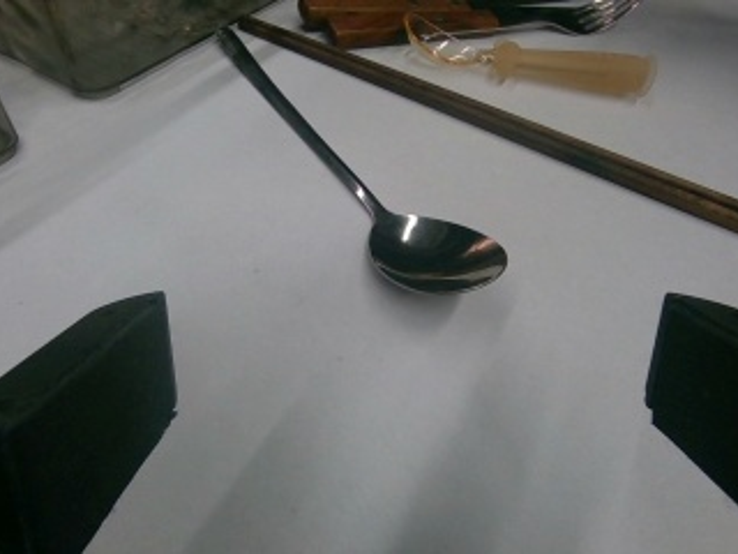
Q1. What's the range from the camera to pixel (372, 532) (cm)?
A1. 11.8

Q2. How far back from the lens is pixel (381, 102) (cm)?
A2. 22.6

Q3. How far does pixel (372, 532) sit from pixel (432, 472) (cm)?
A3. 2.1

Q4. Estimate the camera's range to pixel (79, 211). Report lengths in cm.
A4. 16.4

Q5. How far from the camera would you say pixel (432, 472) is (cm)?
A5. 12.9

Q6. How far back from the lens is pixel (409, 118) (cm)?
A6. 22.2

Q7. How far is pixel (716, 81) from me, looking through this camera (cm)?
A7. 28.5

